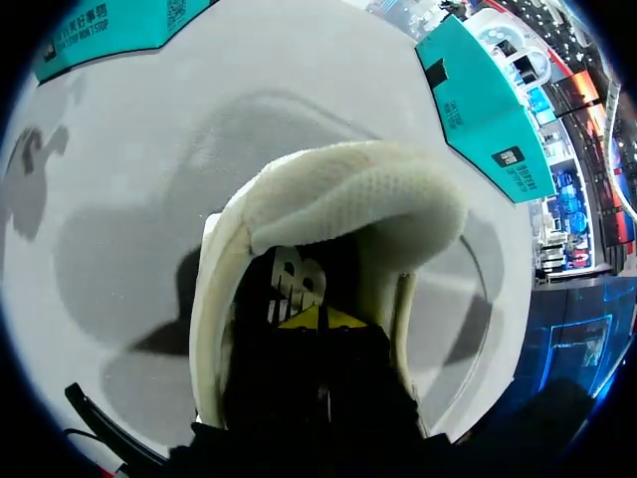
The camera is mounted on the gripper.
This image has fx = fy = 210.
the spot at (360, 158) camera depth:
5.6 cm.
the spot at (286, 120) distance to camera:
16.0 cm.
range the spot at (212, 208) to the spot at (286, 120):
9.4 cm.
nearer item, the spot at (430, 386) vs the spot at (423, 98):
The spot at (430, 386).
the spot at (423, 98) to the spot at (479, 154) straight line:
12.8 cm.
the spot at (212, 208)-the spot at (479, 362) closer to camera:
The spot at (212, 208).
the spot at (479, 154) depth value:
25.3 cm.
